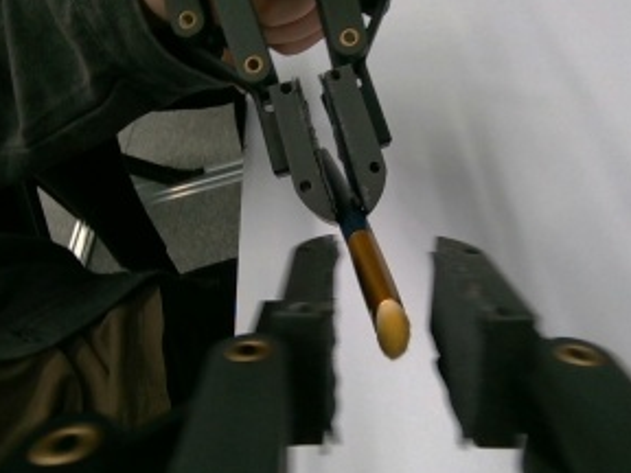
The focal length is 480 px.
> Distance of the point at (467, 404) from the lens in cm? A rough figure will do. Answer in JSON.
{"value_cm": 8}
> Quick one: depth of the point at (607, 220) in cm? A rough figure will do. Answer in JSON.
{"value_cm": 23}
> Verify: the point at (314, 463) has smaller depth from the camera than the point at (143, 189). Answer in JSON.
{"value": true}
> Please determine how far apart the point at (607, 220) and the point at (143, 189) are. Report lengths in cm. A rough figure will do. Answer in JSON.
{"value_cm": 129}
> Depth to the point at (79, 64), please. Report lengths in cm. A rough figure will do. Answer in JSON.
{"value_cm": 27}
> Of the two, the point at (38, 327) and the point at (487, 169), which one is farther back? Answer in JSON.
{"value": "point at (38, 327)"}
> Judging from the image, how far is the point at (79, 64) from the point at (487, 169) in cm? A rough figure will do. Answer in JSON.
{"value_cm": 24}
